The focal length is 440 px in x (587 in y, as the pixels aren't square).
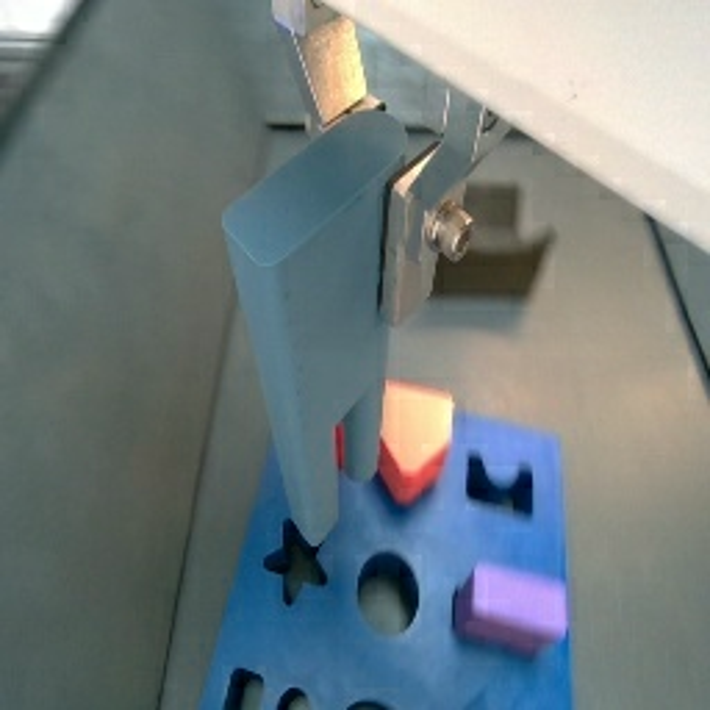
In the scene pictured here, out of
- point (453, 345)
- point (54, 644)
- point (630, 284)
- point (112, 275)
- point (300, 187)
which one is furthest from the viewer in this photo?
point (630, 284)

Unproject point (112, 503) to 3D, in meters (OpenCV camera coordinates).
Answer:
(-0.174, 0.081, 0.319)

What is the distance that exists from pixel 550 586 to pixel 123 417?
317 millimetres

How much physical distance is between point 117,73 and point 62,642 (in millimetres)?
383

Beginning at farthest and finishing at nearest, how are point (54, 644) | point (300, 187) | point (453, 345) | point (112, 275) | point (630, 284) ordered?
point (630, 284)
point (453, 345)
point (112, 275)
point (54, 644)
point (300, 187)

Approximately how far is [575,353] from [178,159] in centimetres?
44.4

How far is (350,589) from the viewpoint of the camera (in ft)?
0.984

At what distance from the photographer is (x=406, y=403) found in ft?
0.999

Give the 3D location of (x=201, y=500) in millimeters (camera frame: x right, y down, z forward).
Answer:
(-127, 94, 379)

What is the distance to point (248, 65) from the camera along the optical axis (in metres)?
0.594

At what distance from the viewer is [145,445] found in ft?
1.156

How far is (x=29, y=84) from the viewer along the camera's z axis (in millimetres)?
361

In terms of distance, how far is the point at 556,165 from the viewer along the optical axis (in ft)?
1.900

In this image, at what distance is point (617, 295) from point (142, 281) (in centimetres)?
49.4

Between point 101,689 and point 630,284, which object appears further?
point 630,284

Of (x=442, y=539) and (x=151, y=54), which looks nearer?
(x=442, y=539)

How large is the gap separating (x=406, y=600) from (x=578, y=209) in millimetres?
426

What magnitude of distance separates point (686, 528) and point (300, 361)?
1.281ft

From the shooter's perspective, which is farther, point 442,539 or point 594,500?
point 594,500

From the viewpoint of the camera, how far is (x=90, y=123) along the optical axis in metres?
0.390

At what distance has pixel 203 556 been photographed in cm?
35.8

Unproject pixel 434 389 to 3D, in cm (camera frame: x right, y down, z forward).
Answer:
(8.6, 2.3, 42.8)

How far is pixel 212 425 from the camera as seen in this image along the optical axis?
410 mm
